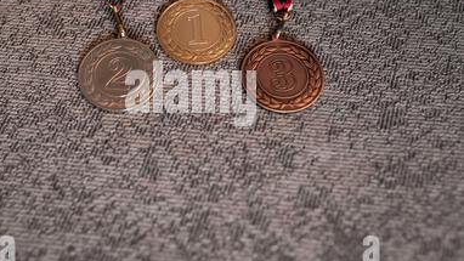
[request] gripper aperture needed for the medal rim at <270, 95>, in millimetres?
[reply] Looks like 51 mm.
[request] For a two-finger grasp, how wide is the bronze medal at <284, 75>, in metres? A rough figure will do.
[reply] It's about 0.05 m across.
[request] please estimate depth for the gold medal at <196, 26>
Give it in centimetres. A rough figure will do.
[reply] I'd estimate 44 cm.
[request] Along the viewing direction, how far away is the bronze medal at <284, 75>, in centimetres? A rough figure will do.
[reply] That's 42 cm.
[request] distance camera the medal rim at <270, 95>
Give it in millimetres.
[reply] Maybe 418 mm.
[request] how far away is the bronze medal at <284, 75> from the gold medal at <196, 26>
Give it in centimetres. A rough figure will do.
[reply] Looks like 6 cm.
